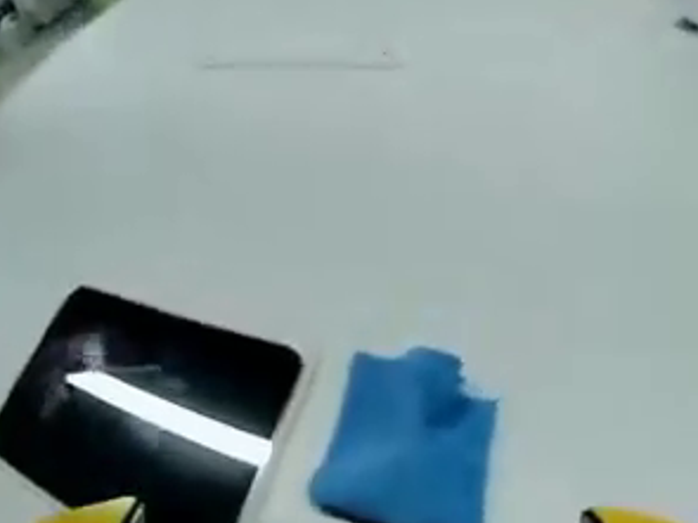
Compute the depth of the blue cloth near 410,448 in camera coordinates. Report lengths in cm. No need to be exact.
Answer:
24 centimeters
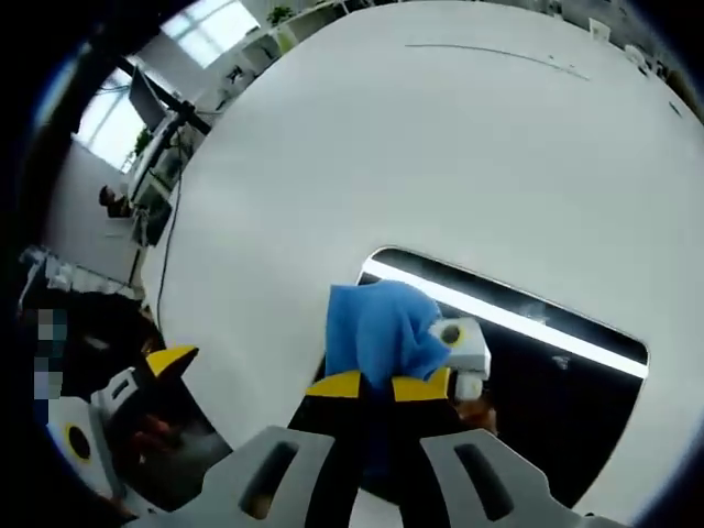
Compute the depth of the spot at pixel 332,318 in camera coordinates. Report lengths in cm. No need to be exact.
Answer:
13 centimeters
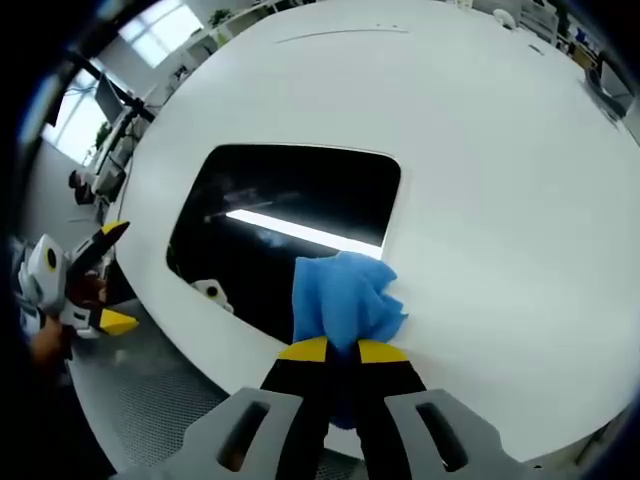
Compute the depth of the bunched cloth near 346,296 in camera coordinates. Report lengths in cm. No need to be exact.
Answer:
10 centimeters
